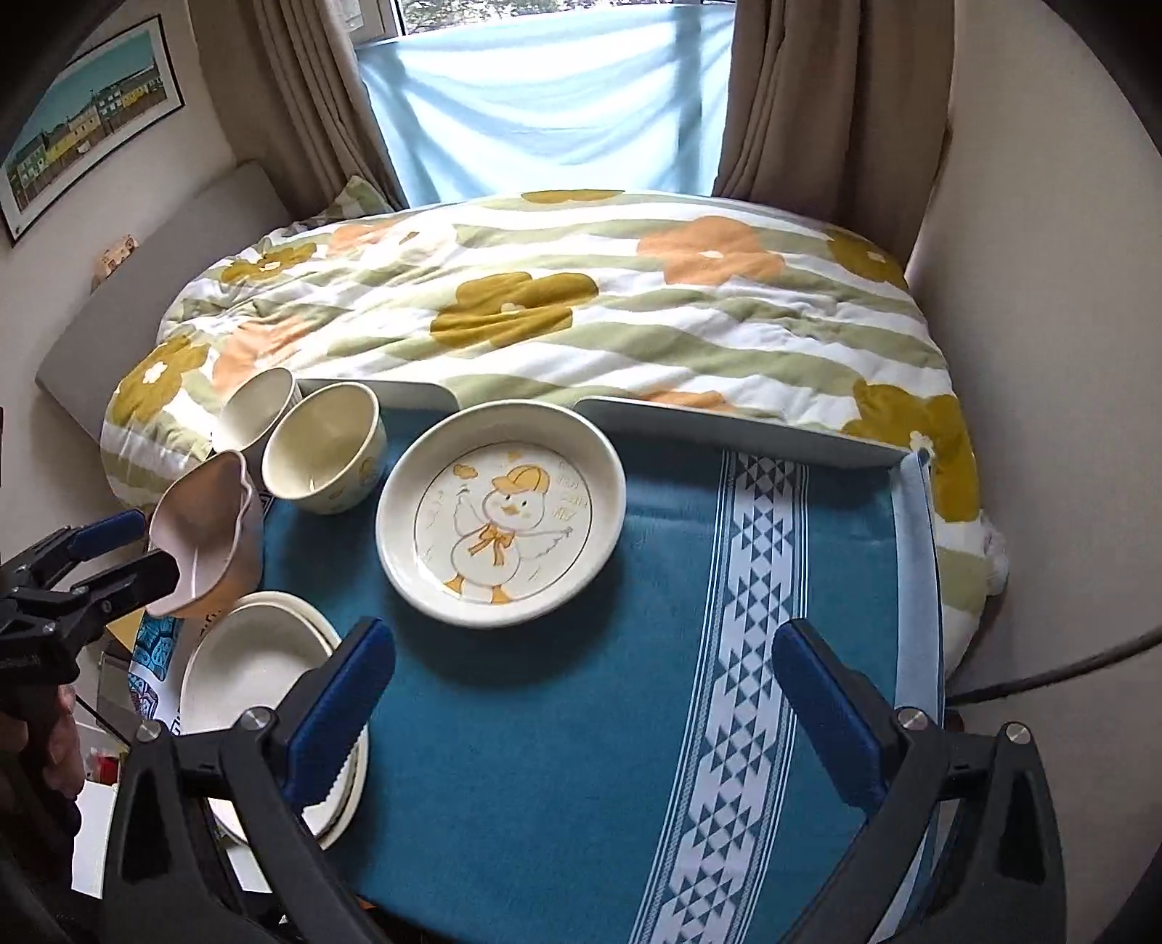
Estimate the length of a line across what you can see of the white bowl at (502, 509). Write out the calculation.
Actual span ≈ 15.8 cm
Edge pixels: (385, 570), (616, 455)
Span in pixels = √((616 − 385)² + (570 − 455)²) = 258 px
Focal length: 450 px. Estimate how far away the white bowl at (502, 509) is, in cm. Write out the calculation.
Depth = focal length × actual span / span in pixels = 450 × 15.8 / 258 = 27.6 cm
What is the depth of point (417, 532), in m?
0.284
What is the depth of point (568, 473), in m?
0.298
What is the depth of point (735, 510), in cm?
27.4
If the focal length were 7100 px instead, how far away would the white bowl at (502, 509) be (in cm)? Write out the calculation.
Depth = focal length × actual span / span in pixels = 7100 × 15.8 / 258 = 434.8 cm
